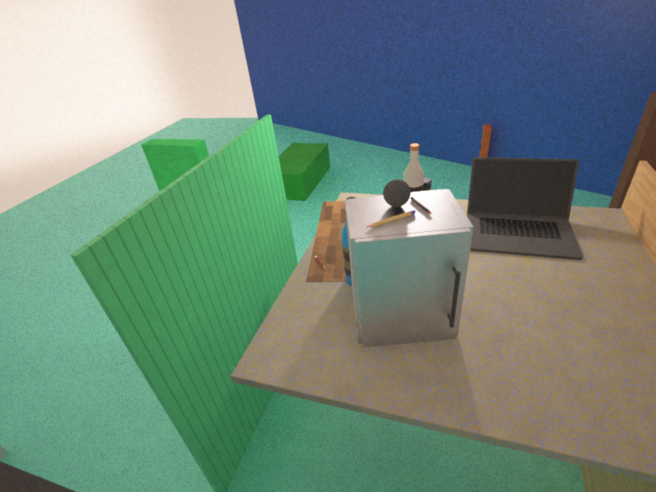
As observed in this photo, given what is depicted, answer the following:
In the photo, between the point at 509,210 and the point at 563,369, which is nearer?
the point at 563,369

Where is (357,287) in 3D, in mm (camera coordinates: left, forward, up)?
(-73, 918, -101)

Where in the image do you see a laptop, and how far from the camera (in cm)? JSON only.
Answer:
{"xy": [523, 207], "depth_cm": 143.2}

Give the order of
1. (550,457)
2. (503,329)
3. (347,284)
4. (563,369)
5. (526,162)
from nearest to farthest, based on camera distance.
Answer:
1. (550,457)
2. (563,369)
3. (503,329)
4. (347,284)
5. (526,162)

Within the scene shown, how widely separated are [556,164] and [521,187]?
0.446ft

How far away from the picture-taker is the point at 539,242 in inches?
51.37

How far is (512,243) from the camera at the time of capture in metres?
1.312

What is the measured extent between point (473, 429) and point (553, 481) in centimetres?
110.6

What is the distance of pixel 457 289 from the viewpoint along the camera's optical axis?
0.865 metres

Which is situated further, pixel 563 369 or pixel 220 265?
pixel 220 265

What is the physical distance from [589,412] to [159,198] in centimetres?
119.9

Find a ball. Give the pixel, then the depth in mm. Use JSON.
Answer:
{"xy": [397, 193], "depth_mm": 886}

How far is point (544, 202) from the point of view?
140.8 centimetres

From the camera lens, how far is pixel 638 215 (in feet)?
4.304

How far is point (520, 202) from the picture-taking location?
56.37 inches

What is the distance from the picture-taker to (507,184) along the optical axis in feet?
4.693

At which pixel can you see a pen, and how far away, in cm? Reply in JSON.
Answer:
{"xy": [392, 218], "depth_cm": 87.5}

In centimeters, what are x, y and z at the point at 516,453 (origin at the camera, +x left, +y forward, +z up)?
(-82.0, 164.8, -90.2)

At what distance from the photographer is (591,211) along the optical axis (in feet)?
4.743

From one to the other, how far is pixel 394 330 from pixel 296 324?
0.297 m
